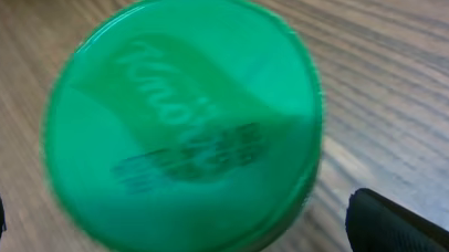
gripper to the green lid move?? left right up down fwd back 0.2 cm right, 2.9 cm up, 0.4 cm back
